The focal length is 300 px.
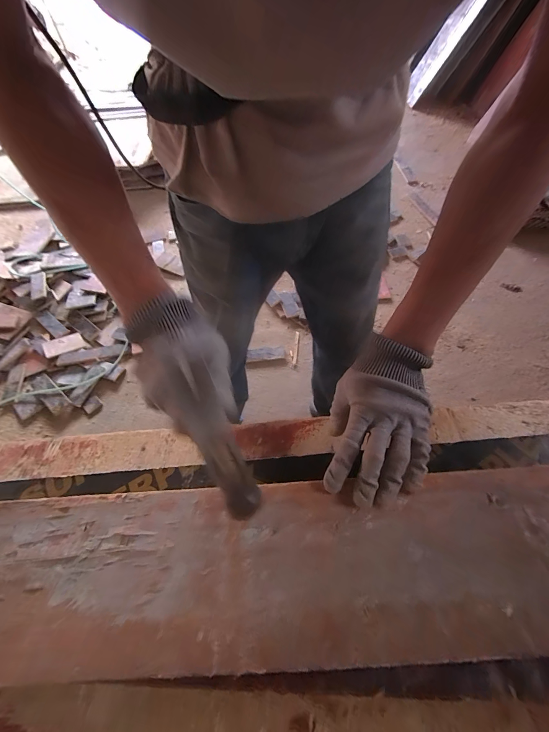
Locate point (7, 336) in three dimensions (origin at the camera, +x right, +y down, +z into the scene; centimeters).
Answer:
(-127.7, -14.2, 142.9)

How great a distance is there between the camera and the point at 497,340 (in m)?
1.24

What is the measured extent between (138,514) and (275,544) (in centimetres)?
14.9

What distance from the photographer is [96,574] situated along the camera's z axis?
293 millimetres

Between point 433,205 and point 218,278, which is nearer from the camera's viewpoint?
point 218,278

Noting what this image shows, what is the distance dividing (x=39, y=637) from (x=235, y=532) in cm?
19.0

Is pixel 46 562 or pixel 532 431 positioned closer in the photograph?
pixel 46 562

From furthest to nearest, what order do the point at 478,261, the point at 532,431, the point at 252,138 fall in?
the point at 532,431, the point at 252,138, the point at 478,261

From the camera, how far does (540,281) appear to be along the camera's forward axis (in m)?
1.37

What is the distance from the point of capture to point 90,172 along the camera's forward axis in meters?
0.28

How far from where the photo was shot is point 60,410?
1214mm

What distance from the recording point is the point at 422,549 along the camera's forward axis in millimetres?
291

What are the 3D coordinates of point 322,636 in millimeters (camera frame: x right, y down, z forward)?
(43, 238, 262)

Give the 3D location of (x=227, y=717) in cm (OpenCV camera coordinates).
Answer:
(-4.7, 34.8, 29.6)

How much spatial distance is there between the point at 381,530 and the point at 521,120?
386 millimetres

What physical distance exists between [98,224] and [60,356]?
4.387 ft

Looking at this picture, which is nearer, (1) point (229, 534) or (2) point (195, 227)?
(1) point (229, 534)

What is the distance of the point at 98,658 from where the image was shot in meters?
0.26

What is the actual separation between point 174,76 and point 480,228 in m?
0.35

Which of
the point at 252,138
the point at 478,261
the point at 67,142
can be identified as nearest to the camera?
the point at 67,142

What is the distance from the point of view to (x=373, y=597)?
0.28 meters

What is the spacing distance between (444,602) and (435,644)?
0.03m

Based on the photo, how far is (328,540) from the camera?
0.30 m
